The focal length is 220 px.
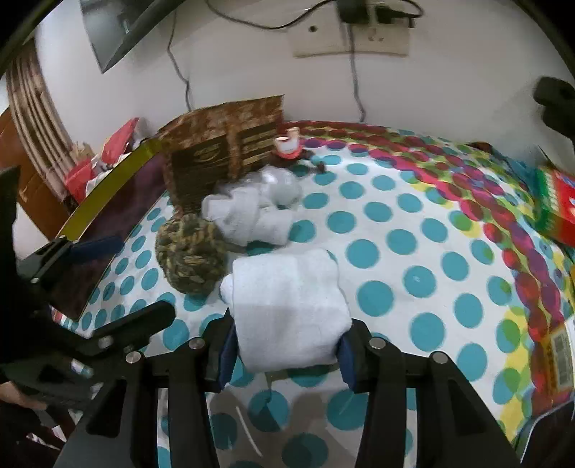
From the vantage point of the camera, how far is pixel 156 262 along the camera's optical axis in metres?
0.19

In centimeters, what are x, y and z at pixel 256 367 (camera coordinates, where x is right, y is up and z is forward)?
(-1.4, -5.5, 8.9)

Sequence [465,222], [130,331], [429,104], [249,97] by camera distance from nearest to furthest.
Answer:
[130,331], [465,222], [429,104], [249,97]

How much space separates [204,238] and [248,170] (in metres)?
0.08

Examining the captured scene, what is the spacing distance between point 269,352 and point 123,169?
441 millimetres

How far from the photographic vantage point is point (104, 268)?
0.686ft

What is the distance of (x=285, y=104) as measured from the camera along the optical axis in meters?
0.33

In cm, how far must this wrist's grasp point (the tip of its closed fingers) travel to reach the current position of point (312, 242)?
5.7

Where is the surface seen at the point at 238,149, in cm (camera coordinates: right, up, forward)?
(-3.9, 7.6, 16.1)

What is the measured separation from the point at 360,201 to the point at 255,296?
0.14m

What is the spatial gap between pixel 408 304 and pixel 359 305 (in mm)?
32

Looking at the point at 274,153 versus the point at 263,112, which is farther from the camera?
the point at 274,153

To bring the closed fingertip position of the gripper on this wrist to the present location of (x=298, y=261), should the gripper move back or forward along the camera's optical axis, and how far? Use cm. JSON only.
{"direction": "back", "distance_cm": 2.5}

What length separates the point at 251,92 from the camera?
34.1 centimetres

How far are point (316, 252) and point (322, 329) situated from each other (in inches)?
1.56

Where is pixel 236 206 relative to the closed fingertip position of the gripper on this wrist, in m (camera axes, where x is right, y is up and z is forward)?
(-0.037, 0.064, 0.025)

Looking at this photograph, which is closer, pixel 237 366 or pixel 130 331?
pixel 130 331

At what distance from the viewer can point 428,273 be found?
0.418 feet

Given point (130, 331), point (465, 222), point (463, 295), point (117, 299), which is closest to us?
point (130, 331)

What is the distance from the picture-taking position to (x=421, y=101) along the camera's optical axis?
21.7cm

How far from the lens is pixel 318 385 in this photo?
10.3 cm

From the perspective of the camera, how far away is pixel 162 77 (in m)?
0.38

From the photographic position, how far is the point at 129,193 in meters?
0.23

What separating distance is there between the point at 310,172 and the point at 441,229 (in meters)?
0.14

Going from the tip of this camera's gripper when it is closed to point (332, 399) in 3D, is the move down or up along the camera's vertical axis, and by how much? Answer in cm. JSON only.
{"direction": "down", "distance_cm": 4.6}

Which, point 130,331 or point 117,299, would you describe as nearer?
point 130,331

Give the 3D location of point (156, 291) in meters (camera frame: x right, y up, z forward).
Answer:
(-0.117, -0.042, 0.170)
